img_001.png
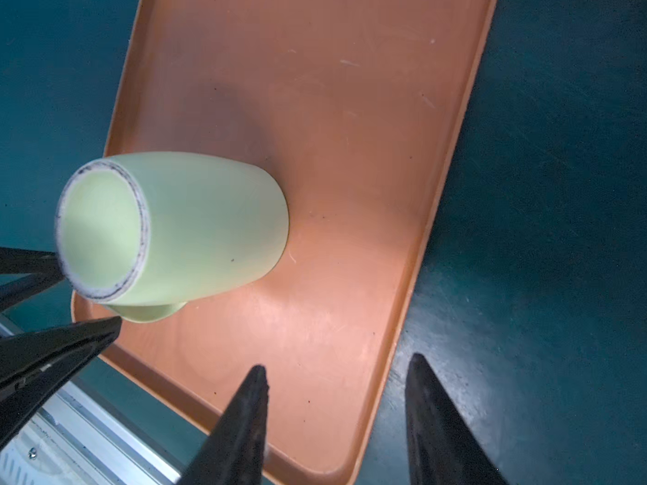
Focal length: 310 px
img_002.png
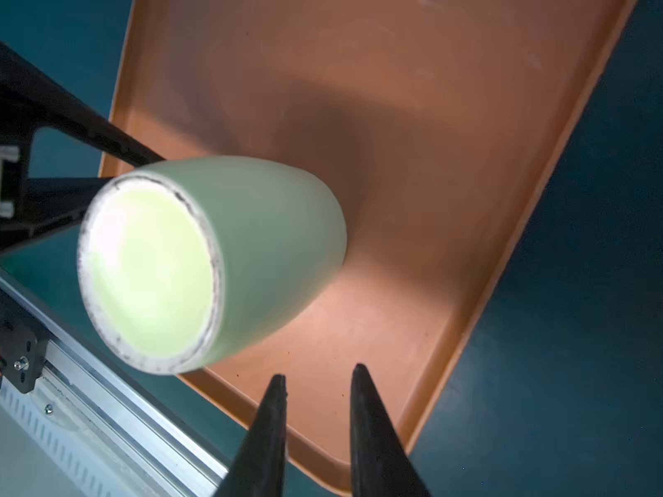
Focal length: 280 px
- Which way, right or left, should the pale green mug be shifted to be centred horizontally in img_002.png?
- Right.
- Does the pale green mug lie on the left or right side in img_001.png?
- Left.
